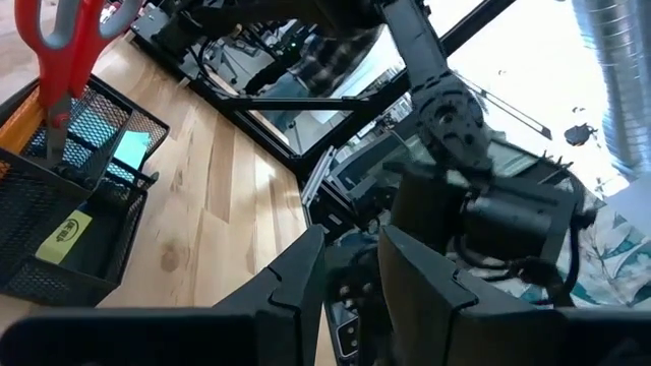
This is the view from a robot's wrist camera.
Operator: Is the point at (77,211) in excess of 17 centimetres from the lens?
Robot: yes
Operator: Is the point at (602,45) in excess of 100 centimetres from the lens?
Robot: yes
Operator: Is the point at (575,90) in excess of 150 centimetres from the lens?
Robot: yes
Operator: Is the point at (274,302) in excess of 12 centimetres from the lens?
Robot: no
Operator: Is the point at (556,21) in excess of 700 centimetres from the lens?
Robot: no
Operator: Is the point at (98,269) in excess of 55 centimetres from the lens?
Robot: no
